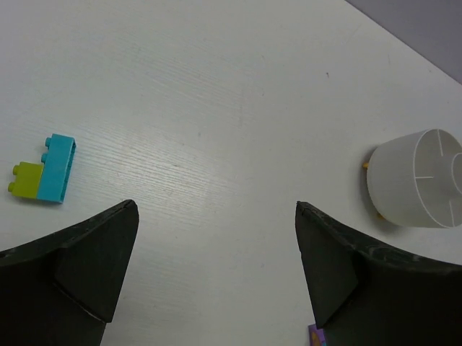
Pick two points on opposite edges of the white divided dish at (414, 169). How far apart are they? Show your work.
True size ~ 13.8 cm
Opposite edges: (414, 133), (414, 226)
Size in pixels = 226 - 133 = 93 px
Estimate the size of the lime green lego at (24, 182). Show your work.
True size ~ 3.2 cm
Opposite edges: (21, 196), (29, 163)
Size in pixels = sqrt((29 - 21)**2 + (196 - 163)**2) = 34 px
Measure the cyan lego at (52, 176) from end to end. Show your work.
True size ~ 6.4 cm
Opposite edges: (47, 201), (62, 135)
Size in pixels = sqrt((62 - 47)**2 + (201 - 135)**2) = 68 px
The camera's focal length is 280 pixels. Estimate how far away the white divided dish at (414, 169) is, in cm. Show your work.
Distance = focal length * true size / size in pixels = 280 * 13.8 / 93 = 41.5 cm
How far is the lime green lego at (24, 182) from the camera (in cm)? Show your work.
Distance = focal length * true size / size in pixels = 280 * 3.2 / 34 = 26.4 cm
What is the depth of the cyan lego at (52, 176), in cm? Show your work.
Distance = focal length * true size / size in pixels = 280 * 6.4 / 68 = 26.4 cm
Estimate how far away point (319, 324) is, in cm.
11.2
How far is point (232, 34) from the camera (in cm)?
40.7
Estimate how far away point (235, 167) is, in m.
0.379
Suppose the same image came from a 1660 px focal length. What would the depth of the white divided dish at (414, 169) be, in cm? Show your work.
Distance = focal length * true size / size in pixels = 1660 * 13.8 / 93 = 246.3 cm
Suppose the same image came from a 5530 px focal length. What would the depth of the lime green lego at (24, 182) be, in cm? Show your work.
Distance = focal length * true size / size in pixels = 5530 * 3.2 / 34 = 520.5 cm
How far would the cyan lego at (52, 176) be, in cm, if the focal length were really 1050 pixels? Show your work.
Distance = focal length * true size / size in pixels = 1050 * 6.4 / 68 = 98.8 cm
